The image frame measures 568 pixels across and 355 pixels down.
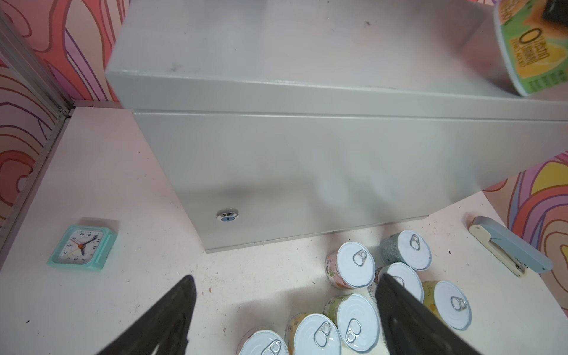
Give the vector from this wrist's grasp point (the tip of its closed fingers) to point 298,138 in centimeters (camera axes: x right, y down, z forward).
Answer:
(1.0, -7.5, 5.1)

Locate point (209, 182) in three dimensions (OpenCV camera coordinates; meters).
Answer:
(-0.066, 0.006, 0.172)

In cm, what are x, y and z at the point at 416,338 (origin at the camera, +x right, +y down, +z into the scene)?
(4.1, 4.9, 6.3)

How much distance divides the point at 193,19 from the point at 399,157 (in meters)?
0.20

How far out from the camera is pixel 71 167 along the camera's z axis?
1.307 feet

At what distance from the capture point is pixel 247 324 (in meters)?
0.34

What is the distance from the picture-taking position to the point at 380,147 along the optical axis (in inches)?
7.00

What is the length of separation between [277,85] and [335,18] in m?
0.10

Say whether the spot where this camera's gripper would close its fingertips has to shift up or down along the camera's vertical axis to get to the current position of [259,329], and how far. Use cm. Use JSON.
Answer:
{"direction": "down", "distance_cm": 19.4}

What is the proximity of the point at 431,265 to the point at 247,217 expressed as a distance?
0.46 m

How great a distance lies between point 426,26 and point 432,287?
408mm

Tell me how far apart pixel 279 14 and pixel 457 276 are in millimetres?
611

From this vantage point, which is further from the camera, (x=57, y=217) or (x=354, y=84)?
(x=57, y=217)

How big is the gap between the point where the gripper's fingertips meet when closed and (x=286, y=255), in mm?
326

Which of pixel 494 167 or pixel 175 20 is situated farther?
pixel 494 167

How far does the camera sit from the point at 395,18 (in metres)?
0.19

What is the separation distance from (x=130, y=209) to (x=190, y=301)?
0.39 meters

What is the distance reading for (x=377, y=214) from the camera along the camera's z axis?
0.39 metres

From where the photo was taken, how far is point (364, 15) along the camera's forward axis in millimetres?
176

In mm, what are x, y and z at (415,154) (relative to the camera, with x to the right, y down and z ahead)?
(132, -19, 202)

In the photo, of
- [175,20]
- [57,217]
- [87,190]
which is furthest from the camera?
[87,190]

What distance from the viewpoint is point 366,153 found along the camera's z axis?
0.599 feet

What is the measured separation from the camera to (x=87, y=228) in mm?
330

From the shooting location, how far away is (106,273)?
0.33 meters

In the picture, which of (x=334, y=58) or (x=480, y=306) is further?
(x=480, y=306)

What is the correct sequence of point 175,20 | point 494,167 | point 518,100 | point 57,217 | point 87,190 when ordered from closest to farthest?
1. point 175,20
2. point 518,100
3. point 494,167
4. point 57,217
5. point 87,190

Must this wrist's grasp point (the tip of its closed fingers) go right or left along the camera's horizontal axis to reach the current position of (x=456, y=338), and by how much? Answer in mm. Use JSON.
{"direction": "right", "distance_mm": 51}
